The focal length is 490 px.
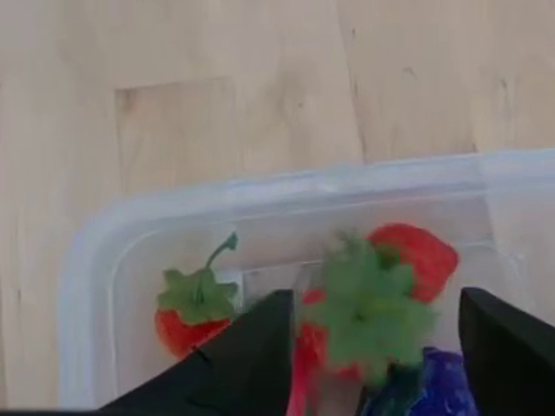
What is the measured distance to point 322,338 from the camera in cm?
14.7

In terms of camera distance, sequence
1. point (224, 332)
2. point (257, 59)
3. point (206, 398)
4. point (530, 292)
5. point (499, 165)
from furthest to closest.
point (257, 59)
point (530, 292)
point (499, 165)
point (224, 332)
point (206, 398)

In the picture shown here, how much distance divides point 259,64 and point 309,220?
0.07 metres

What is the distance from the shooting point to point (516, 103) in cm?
19.8

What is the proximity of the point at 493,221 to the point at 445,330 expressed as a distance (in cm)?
4.8

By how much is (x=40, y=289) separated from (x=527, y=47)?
219 millimetres

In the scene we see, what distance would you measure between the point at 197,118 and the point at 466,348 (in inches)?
5.56

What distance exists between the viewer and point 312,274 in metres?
0.19

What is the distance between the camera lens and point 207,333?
16.0cm

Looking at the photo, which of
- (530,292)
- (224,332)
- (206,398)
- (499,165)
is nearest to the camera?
(206,398)

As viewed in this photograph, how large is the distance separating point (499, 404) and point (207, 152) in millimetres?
145

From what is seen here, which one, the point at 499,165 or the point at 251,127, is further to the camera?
the point at 251,127

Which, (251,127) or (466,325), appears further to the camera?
(251,127)

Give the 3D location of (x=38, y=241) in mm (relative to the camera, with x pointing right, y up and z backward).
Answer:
(-88, -13, -192)

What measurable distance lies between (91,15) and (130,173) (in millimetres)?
69

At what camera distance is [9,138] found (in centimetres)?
20.0

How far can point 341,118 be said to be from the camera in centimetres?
19.9

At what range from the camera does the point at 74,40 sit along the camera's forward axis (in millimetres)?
208

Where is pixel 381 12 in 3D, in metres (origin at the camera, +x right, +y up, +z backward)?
(0.045, 0.083, -0.208)

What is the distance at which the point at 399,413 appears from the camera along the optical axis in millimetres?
134

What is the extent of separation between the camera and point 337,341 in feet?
0.47

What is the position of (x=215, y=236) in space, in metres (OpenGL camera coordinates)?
(-0.023, -0.011, -0.190)

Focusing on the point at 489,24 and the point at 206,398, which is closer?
the point at 206,398
